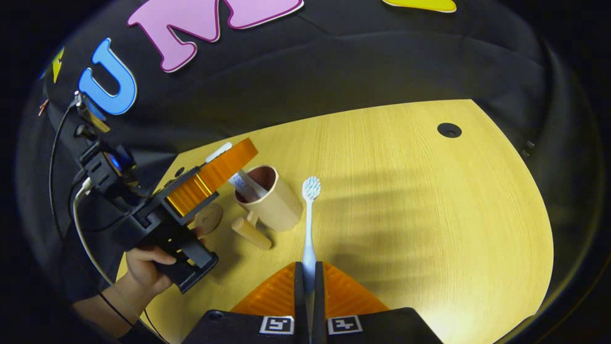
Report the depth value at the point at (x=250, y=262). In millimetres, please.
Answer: 292 millimetres
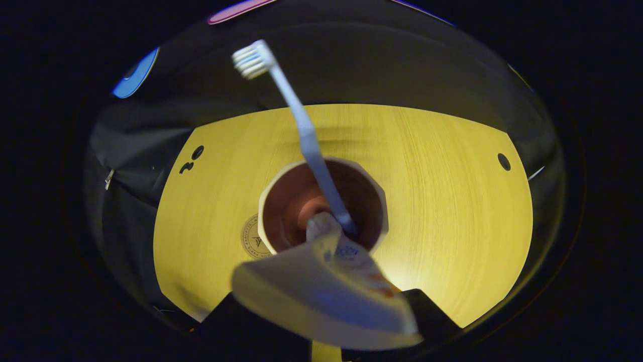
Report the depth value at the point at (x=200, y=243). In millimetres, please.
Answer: 250 millimetres
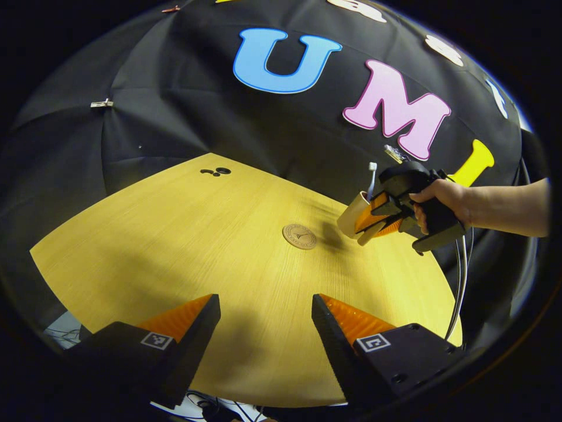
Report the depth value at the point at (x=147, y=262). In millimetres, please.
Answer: 221 millimetres
